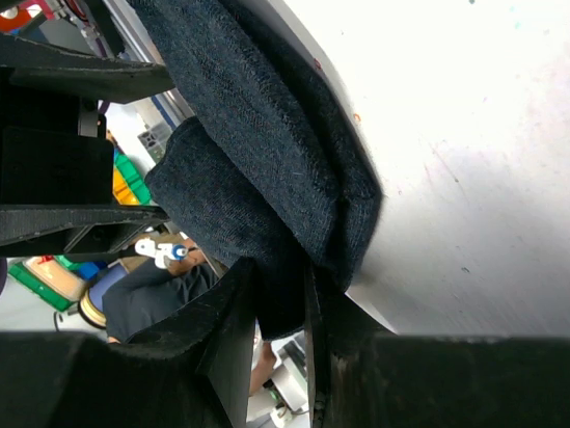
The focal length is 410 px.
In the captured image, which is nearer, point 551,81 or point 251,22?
point 551,81

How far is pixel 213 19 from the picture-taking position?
8.0cm

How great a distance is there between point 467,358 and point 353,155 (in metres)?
0.048

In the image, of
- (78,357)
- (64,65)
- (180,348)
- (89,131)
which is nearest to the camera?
(78,357)

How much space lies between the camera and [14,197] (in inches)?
7.65

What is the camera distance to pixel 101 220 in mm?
162

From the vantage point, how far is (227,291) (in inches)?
4.06

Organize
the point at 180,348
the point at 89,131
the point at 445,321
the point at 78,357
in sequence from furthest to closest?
the point at 89,131, the point at 445,321, the point at 180,348, the point at 78,357

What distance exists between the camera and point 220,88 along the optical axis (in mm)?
99

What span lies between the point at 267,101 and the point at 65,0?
12.76 inches

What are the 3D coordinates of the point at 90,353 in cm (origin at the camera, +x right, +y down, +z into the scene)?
(-1.6, 1.2, 3.4)

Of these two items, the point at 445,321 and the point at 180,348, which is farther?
the point at 445,321

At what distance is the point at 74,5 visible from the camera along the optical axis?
0.313 metres

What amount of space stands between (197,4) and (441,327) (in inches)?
3.43

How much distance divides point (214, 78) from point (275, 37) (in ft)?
0.090

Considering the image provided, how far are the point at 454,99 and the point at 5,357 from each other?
50mm

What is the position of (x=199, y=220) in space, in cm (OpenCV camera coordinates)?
(-2.9, 0.2, 14.2)

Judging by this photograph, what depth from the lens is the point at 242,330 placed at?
9.1 cm

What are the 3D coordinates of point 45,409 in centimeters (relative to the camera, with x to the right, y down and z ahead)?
(-1.8, 1.5, 3.1)

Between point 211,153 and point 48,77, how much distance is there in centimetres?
8.1

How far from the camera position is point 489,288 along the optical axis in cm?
6.4

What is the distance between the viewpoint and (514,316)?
0.203 feet

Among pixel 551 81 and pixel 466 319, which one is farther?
pixel 466 319
